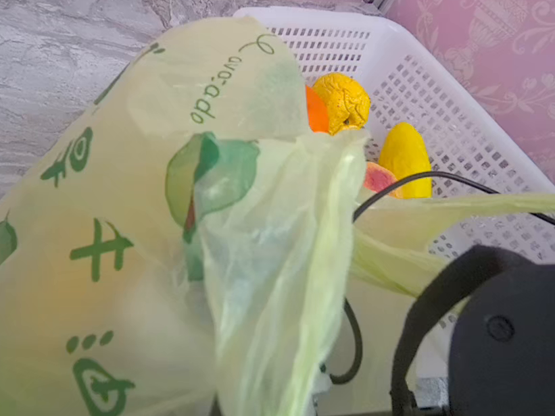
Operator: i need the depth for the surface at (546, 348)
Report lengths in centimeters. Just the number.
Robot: 12
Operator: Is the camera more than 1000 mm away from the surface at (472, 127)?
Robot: No.
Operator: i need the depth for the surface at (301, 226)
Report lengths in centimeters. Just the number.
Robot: 9
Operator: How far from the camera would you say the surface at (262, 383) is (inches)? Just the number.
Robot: 3
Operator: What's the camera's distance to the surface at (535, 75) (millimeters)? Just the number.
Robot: 729
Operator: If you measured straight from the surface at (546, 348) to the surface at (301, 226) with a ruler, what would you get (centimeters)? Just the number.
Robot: 7
